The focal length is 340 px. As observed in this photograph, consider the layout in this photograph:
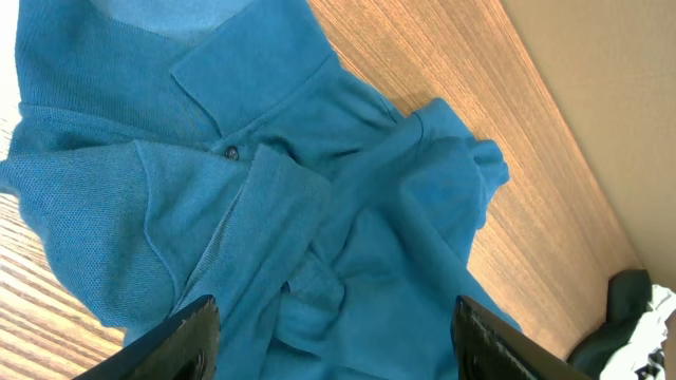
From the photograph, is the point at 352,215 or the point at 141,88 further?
the point at 352,215

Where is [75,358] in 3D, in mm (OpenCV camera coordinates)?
(-159, 101, 204)

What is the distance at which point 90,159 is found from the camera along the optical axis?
0.179m

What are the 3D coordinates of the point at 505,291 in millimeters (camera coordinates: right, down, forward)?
(222, 134, 452)

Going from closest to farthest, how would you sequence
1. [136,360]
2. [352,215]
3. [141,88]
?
[136,360] → [141,88] → [352,215]

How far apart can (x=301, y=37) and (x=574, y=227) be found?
1.763ft

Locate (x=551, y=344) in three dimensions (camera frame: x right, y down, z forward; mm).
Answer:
(330, 238, 523)

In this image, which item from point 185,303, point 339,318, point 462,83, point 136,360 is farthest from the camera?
point 462,83

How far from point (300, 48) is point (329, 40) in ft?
0.124

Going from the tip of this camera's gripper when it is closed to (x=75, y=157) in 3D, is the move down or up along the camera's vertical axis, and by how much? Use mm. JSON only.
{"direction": "up", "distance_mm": 51}

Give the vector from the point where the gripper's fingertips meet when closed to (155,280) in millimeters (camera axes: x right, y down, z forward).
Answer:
(-103, 17, 98)

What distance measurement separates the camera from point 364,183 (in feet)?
0.993

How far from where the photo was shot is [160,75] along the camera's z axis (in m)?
0.226

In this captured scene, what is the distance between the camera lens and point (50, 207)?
6.62 inches

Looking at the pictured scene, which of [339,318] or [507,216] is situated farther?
[507,216]

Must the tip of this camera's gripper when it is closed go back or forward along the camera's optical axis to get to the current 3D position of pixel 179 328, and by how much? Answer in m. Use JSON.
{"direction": "back", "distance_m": 0.023}

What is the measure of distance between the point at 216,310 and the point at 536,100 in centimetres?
53.2

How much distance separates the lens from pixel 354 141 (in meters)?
0.304

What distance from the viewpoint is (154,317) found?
0.625 feet

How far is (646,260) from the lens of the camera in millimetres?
712

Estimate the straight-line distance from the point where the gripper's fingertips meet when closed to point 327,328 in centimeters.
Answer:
17.7

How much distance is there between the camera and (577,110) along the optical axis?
510 mm

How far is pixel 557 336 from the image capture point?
1.750ft

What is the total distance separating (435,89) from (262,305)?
28.5 centimetres

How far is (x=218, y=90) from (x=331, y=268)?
0.529ft

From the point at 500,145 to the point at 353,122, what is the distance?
0.779ft

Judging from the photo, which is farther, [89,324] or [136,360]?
[89,324]
